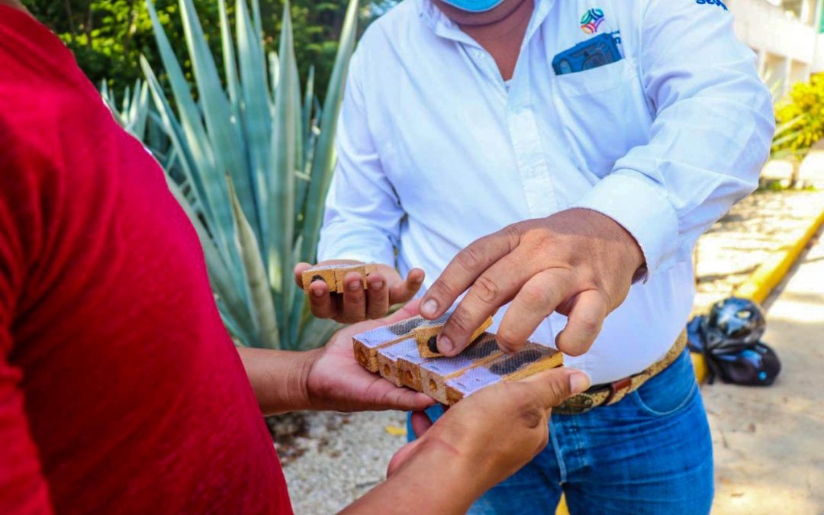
How far does the blue denim jeans located at 619,455 lie from the point of view of this shot?
The depth is 165 cm.

Compute the depth of the black bag located at 733,358 in camera coordinates.
325 cm, roughly.

